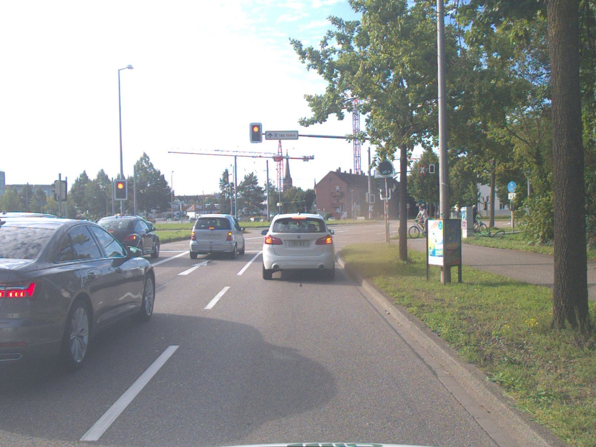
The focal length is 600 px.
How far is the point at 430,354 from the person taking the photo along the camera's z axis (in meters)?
6.70

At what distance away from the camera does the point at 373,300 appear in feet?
36.4

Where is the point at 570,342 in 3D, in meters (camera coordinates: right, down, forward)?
(2.79, 1.16, 6.14)

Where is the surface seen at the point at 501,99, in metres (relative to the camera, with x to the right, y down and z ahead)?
(4.61, -2.67, 13.54)

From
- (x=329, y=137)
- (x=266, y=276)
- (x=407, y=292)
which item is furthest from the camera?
(x=329, y=137)

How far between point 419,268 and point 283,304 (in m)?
5.37

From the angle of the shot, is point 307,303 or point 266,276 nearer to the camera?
point 307,303

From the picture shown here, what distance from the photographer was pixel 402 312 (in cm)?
890

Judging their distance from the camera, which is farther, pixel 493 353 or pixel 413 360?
pixel 413 360

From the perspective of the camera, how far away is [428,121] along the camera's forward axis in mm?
15637

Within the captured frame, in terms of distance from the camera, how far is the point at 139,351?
22.5ft

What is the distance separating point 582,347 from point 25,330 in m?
5.17

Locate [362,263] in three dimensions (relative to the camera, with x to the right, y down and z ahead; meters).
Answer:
(1.75, 1.04, 16.26)

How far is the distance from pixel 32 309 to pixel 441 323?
15.6 ft

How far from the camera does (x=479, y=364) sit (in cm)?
574

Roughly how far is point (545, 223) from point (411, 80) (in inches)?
293

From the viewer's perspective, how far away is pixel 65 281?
566cm

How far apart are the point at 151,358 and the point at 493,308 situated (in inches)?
192

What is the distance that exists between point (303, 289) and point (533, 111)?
8.17 metres

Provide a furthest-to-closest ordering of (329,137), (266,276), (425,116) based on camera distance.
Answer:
(329,137) → (425,116) → (266,276)

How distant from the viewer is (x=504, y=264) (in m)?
15.3

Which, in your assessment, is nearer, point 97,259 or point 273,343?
point 97,259

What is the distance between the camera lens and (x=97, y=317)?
22.1ft
